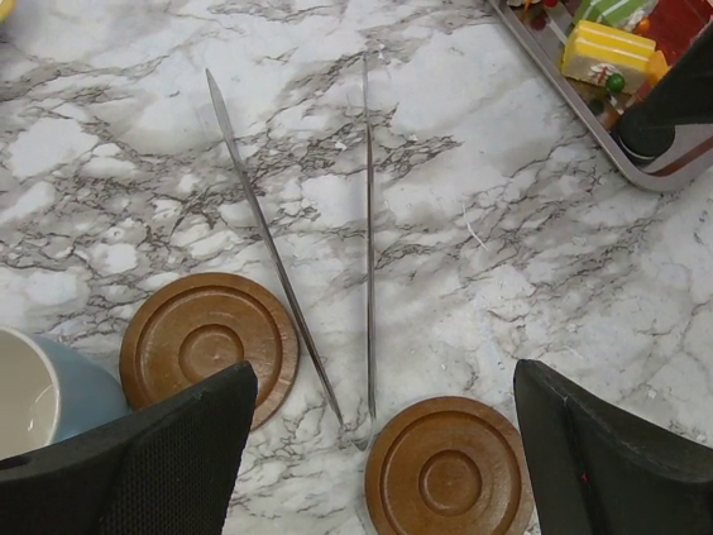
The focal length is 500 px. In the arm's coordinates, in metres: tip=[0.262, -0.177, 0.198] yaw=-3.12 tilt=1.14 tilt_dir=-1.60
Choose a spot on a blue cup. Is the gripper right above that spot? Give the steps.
Blue cup: pixel (57, 395)
Spot straight below the gripper: (365, 411)
Error right in the picture ≈ -0.136 m
Error up in the picture ≈ 0.000 m
Picture right, in the arm's axes = (cos(yaw), sin(yaw)) = (cos(-3.12), sin(-3.12)) = (-1.000, -0.022)
Picture up, in the arm's axes = (-sin(yaw), cos(yaw)) = (0.022, -1.000)
Move = error right × picture right + error up × picture up = -0.136 × (-1.000, -0.022) + 0.000 × (0.022, -1.000) = (0.136, 0.003) m
Target = tip + move = (0.262, -0.177) + (0.136, 0.003) = (0.398, -0.174) m
Length of the move = √(0.136² + 0.003²) = 0.136 m
Lined up (within 0.02 m)? 0.136 ≥ 0.02, so no
